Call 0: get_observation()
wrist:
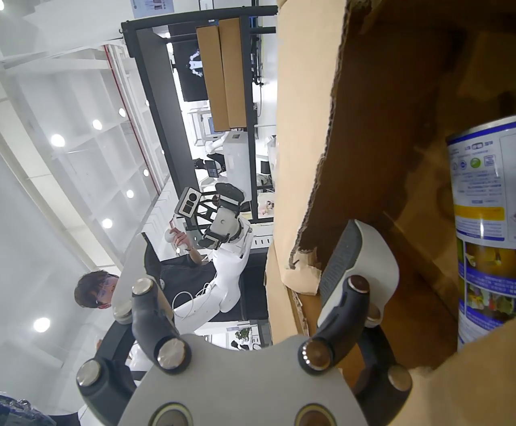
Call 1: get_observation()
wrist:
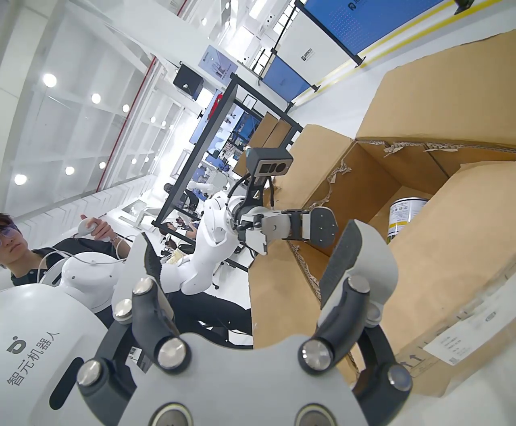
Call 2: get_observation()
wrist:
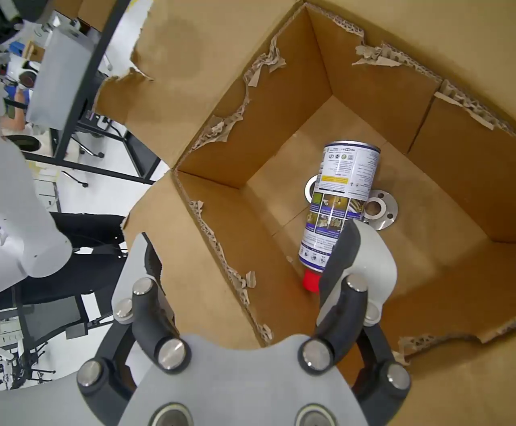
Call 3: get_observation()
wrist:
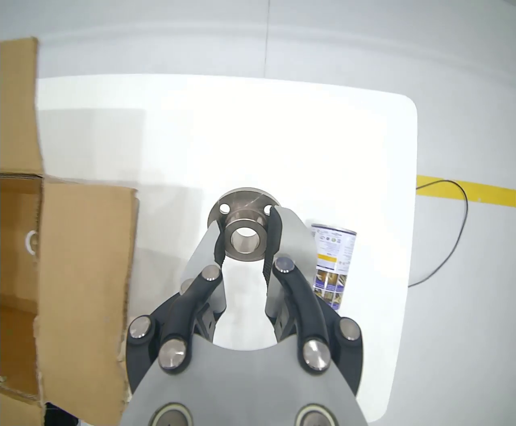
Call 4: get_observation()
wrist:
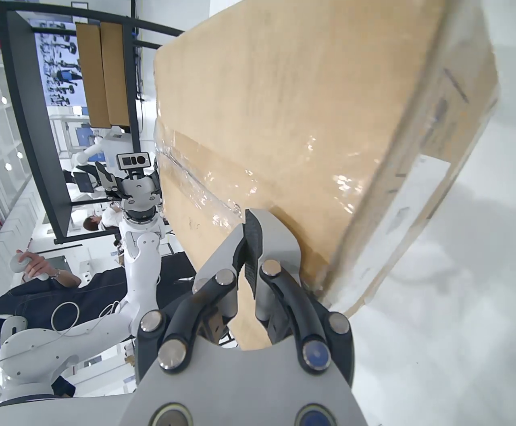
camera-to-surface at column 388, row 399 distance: 0.235 m
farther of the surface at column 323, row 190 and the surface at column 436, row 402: The surface at column 436, row 402
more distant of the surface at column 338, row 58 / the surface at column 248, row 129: The surface at column 248, row 129
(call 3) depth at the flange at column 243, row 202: 0.142 m
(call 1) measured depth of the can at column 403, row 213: 0.300 m
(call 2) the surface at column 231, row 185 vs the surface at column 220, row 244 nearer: The surface at column 220, row 244
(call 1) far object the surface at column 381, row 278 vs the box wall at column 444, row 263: The box wall at column 444, row 263
